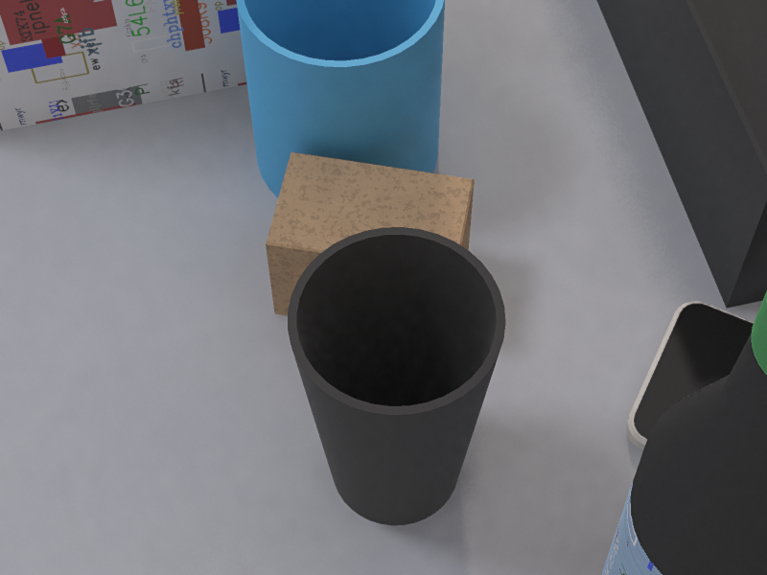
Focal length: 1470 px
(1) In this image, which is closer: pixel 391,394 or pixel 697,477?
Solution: pixel 697,477
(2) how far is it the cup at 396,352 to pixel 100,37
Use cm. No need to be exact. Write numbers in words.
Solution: nineteen centimetres
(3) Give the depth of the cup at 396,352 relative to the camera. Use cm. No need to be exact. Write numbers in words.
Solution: fifty-four centimetres
